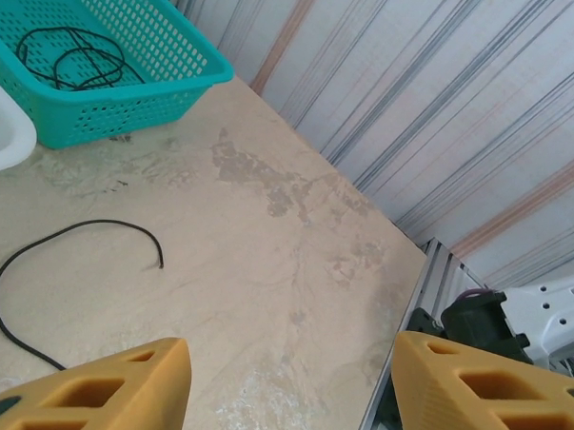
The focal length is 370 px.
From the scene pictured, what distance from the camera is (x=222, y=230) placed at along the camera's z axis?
45.7 cm

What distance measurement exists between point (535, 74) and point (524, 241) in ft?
0.92

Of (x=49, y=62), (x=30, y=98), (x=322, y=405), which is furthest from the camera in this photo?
(x=49, y=62)

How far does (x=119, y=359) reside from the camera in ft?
0.26

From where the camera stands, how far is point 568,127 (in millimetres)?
557

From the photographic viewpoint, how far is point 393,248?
632mm

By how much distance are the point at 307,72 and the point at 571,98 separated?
429mm

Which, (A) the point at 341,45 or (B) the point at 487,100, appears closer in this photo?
(B) the point at 487,100

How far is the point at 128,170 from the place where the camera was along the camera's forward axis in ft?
1.43

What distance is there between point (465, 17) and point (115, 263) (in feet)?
1.96

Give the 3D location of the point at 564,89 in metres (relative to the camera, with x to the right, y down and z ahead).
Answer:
(0.409, -0.184, 0.541)

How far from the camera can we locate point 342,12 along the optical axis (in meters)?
0.64

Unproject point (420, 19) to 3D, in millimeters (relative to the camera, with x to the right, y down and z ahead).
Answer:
(214, -314, 591)

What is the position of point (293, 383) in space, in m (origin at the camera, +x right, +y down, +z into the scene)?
(0.007, 0.175, 0.383)

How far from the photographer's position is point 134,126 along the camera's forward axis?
46.1cm

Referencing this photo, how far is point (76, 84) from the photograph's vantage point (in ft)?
1.54

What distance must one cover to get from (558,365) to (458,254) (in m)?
0.24

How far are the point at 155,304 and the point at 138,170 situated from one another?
0.17 meters

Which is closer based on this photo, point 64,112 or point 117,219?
point 64,112

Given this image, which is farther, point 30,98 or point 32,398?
point 30,98

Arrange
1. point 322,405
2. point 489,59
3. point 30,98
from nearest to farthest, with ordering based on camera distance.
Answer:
1. point 30,98
2. point 322,405
3. point 489,59

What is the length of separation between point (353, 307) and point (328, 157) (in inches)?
14.32

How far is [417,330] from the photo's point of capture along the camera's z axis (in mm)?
521
